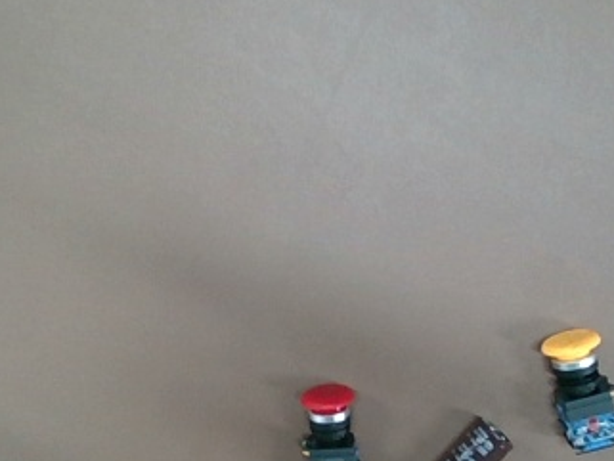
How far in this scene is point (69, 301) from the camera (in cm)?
54.2

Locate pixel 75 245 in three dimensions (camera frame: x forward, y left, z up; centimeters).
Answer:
(53.8, 16.8, -1.2)

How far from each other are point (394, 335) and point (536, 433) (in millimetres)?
125

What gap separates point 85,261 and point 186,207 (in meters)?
0.09

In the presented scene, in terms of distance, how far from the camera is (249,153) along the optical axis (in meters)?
0.52

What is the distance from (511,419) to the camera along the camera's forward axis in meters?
0.52

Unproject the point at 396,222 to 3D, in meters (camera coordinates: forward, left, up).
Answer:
(0.518, -0.062, 0.004)

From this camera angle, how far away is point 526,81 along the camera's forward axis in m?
0.50

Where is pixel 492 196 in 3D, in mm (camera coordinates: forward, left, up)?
(512, -127, 23)

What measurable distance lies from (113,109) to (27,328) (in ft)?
0.57

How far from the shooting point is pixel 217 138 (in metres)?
0.52

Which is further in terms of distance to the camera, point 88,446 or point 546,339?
point 88,446

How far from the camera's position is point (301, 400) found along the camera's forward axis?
50.6 centimetres

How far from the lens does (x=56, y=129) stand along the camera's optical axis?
0.53 metres

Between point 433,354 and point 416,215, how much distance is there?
0.10 meters

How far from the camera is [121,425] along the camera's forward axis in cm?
54.6

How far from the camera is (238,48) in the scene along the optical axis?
1.700 feet

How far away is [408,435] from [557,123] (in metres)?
0.24

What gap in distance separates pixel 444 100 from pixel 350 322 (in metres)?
0.17

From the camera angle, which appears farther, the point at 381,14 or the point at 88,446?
the point at 88,446
